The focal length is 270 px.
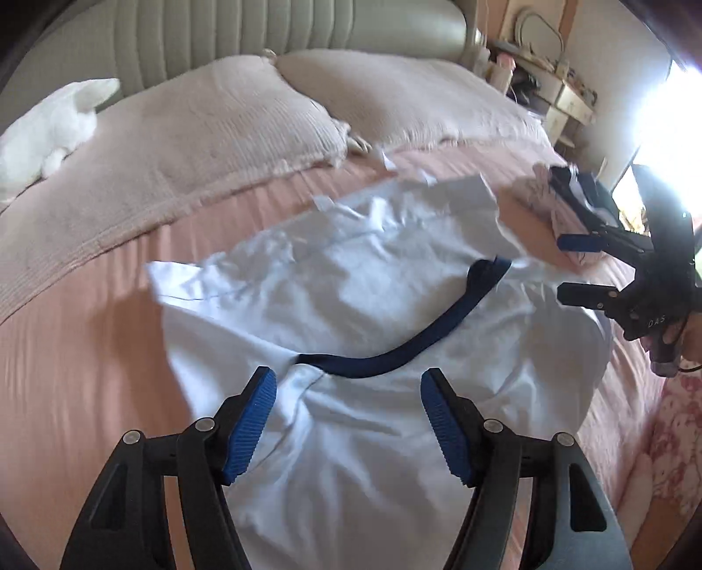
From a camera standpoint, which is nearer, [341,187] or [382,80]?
[341,187]

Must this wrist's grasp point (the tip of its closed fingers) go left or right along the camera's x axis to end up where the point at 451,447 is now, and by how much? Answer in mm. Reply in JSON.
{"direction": "right", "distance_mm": 33}

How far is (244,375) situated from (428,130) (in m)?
0.38

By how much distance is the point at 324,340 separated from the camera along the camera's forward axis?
6.68 inches

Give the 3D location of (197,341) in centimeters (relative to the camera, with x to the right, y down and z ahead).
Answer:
(-9.3, 2.5, 15.0)

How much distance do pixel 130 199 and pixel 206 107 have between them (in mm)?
150

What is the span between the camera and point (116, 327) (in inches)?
6.11

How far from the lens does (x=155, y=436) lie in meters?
0.12

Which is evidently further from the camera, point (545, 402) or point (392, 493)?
point (545, 402)

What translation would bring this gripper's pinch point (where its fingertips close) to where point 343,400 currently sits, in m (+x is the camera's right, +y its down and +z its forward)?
(-0.002, 0.021, 0.016)

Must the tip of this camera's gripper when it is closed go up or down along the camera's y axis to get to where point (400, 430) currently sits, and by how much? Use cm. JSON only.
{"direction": "down", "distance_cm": 3.7}

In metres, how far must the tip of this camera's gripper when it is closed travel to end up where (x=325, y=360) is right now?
0.03

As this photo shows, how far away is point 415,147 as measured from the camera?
33.1 centimetres

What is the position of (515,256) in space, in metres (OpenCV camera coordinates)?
(0.158, -0.042, 0.219)

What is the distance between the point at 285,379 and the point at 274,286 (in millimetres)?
69

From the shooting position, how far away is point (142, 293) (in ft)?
0.57

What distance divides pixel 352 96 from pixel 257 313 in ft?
1.11

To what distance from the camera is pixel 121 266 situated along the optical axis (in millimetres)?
186

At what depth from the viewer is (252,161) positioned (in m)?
0.24

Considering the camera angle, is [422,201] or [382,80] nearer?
[422,201]

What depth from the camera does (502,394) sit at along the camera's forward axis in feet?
0.51

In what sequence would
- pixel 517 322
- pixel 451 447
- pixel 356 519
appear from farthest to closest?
1. pixel 517 322
2. pixel 356 519
3. pixel 451 447

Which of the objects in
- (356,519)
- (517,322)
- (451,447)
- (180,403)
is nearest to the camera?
(451,447)

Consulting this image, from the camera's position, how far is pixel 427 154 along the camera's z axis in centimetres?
32.8

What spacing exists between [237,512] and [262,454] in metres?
0.04

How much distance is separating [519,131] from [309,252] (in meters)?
0.58

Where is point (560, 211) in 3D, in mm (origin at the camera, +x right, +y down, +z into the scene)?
(282, -119, 263)
